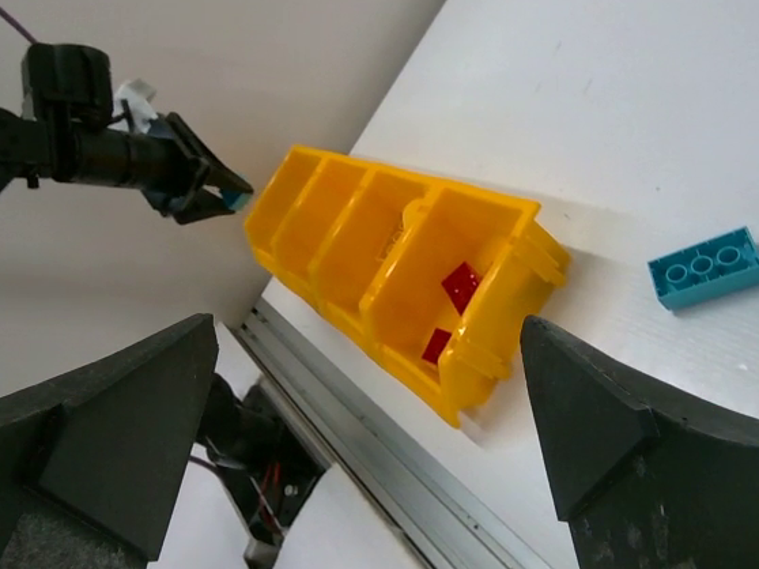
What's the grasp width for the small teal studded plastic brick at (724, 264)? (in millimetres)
37 millimetres
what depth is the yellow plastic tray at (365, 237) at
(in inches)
23.3 inches
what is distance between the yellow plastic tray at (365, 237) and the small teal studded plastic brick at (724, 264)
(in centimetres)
35.1 centimetres
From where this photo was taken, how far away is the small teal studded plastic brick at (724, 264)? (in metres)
0.336 metres
